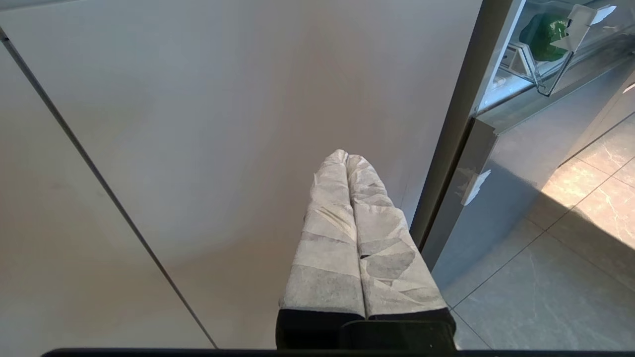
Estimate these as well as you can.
Query: Need depth of pixel (417, 219) from the camera.
Result: 0.870m
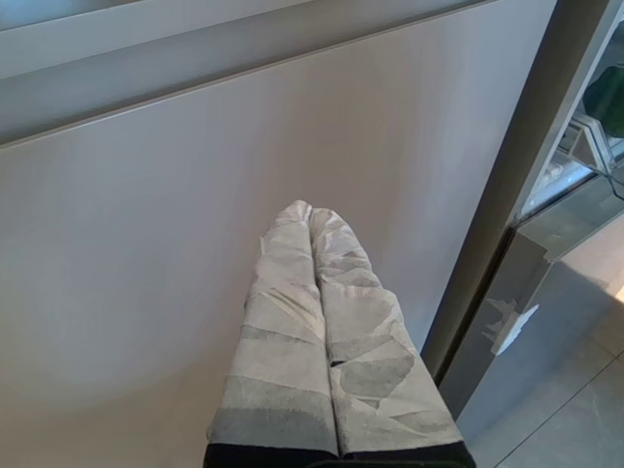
Query: Need depth of pixel (23, 318) from the camera.
Result: 0.257m
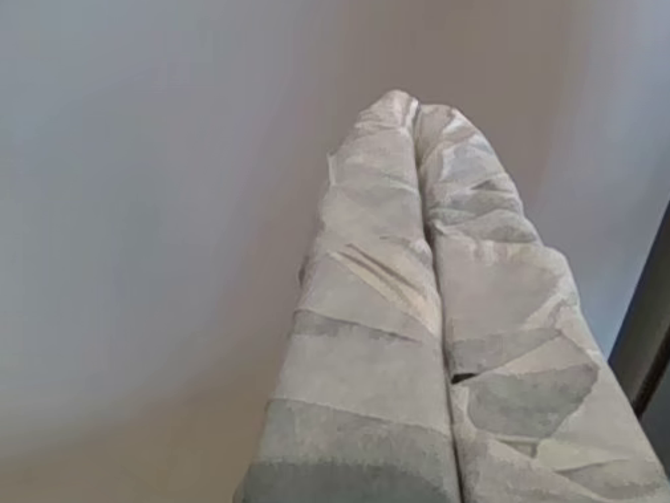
Query: Need depth of pixel (89, 477) from the camera.
Result: 0.406m
